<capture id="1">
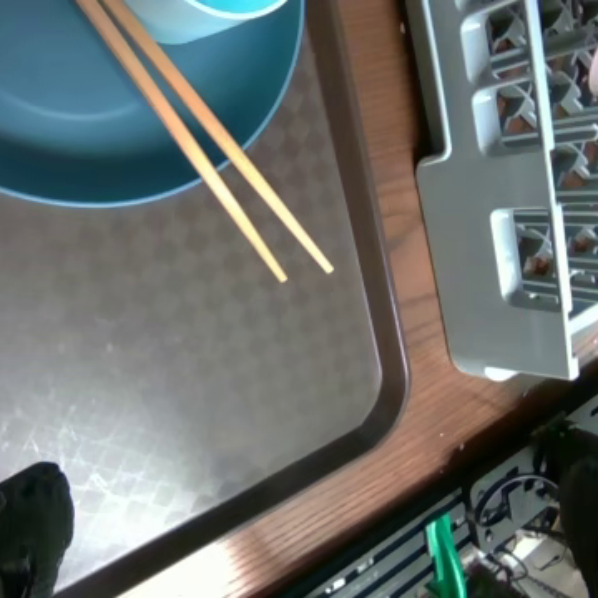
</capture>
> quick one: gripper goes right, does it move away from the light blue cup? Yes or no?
Yes.
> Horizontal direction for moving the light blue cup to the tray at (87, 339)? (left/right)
Left.
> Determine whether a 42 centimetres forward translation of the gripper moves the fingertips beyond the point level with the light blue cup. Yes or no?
Yes.
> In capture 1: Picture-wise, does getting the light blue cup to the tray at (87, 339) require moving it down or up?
Down.
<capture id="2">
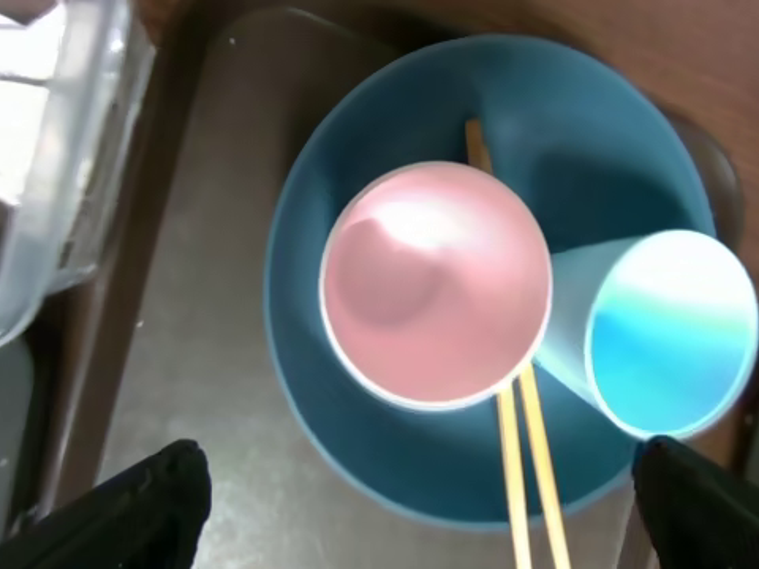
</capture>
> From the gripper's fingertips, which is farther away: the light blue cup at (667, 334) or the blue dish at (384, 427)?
The light blue cup.
